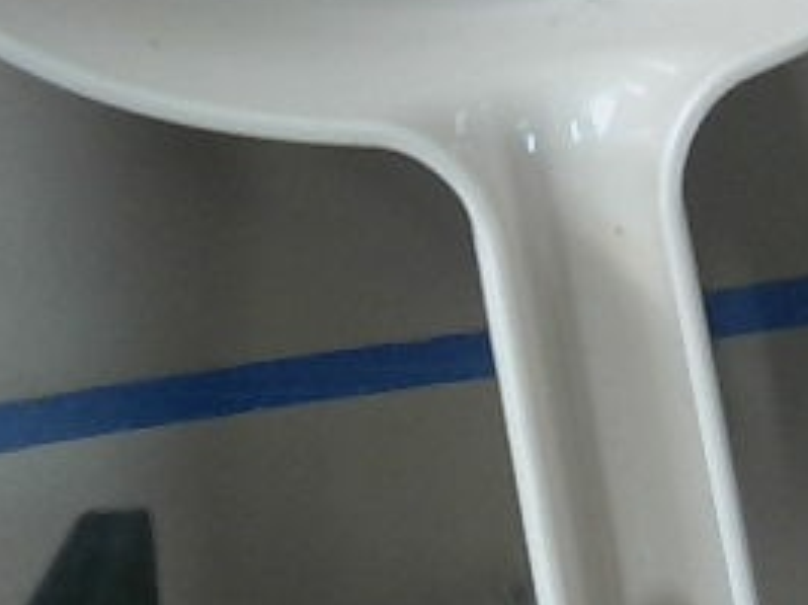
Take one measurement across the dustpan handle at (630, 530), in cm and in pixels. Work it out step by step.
Real size: about 3.2 cm
Edge pixels: (526, 546), (739, 514)
Size in pixels = sqrt((739 - 526)^2 + (546 - 514)^2) = 215 px
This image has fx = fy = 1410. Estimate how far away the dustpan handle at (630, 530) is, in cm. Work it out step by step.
Depth = focal length * real size / size in pixels = 1410 * 3.2 / 215 = 21.0 cm
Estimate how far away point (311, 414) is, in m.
0.272
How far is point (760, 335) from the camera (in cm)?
27.4
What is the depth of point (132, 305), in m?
0.268
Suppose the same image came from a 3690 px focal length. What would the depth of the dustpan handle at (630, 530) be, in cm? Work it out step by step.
Depth = focal length * real size / size in pixels = 3690 * 3.2 / 215 = 54.9 cm
